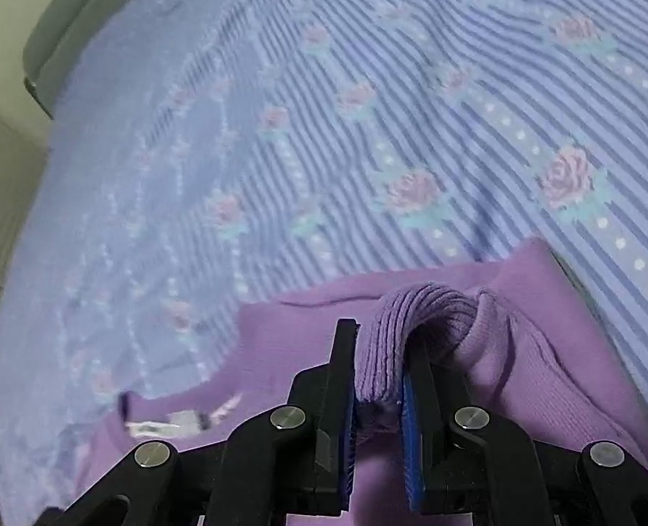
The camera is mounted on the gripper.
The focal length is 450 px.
Give the depth of the point at column 542, row 28 relative to the camera. I need it in millimetres. Return JSON.
Answer:
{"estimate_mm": 158}
Give the depth of the point at column 555, row 279 relative to the camera. I need it in millimetres. Return JSON.
Answer:
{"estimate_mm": 117}
Give the depth of the point at column 71, row 39 relative to the camera. I need it in millimetres. Return JSON.
Answer:
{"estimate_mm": 1410}
Give the depth of the point at column 155, row 343 relative to the camera. I need it in millimetres. Return JSON.
Answer:
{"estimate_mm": 256}
Give the depth of the point at column 277, row 352 relative to the camera. I need it in millimetres. Return JSON.
Answer:
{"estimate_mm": 184}
Give the depth of the point at column 435, row 279 relative to the camera. I need it in millimetres. Return JSON.
Answer:
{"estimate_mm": 147}
